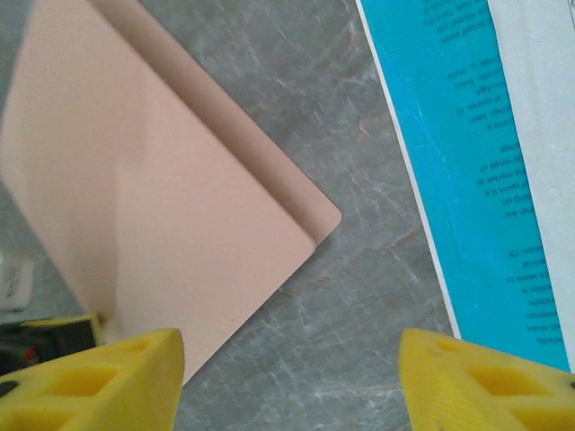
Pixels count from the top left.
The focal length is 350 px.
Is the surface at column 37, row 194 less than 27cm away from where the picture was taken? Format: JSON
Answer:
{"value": false}
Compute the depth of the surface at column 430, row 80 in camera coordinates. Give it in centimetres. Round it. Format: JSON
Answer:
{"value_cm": 19}
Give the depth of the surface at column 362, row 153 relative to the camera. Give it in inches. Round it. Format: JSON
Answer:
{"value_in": 8}
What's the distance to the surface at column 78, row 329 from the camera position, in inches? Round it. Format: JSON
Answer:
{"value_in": 10}
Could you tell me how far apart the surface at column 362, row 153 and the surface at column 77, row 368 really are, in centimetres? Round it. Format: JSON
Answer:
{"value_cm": 17}
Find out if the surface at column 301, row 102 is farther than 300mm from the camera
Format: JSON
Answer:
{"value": false}
